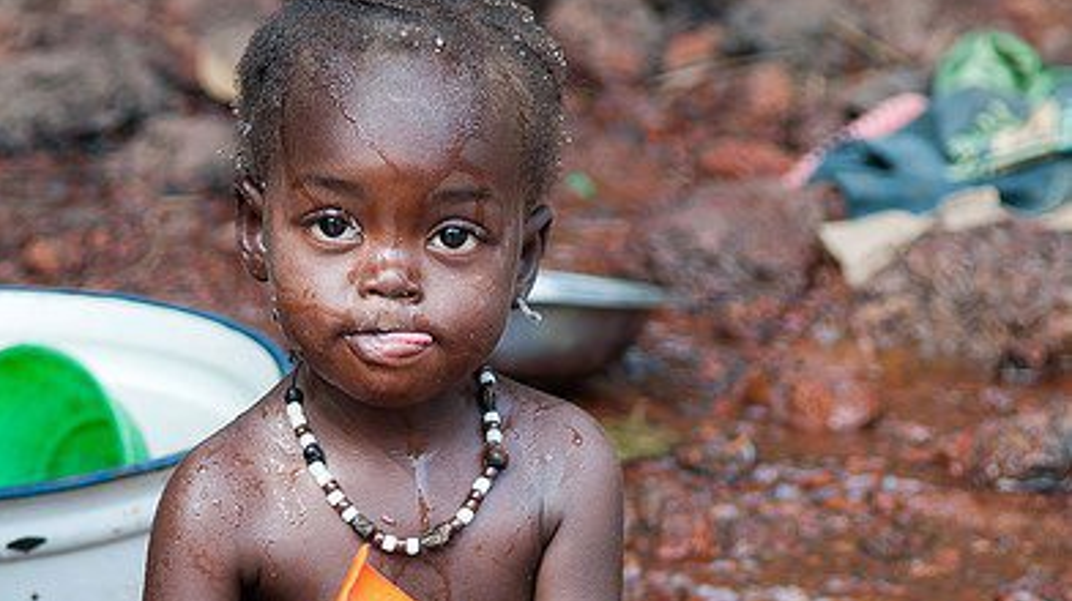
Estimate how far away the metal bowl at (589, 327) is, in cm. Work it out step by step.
Edge pixels: (493, 364), (663, 293)
True size: about 38.3 cm
Size in pixels = sqrt((663 - 493)^2 + (364 - 293)^2) = 184 px
Focal length: about 2290 px
Depth = focal length * true size / size in pixels = 2290 * 38.3 / 184 = 476.7 cm
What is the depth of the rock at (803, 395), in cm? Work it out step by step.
Edge pixels: (742, 387), (881, 392)
True size: about 29.8 cm
Size in pixels = sqrt((881 - 742)^2 + (392 - 387)^2) = 139 px
Depth = focal length * true size / size in pixels = 2290 * 29.8 / 139 = 490.9 cm
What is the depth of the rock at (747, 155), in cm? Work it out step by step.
Edge pixels: (698, 161), (795, 161)
True size: about 27.1 cm
Size in pixels = 795 - 698 = 97 px
Depth = focal length * true size / size in pixels = 2290 * 27.1 / 97 = 639.8 cm
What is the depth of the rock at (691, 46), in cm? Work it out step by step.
Edge pixels: (662, 56), (721, 40)
True size: about 19.6 cm
Size in pixels = sqrt((721 - 662)^2 + (56 - 40)^2) = 61 px
Depth = focal length * true size / size in pixels = 2290 * 19.6 / 61 = 735.8 cm
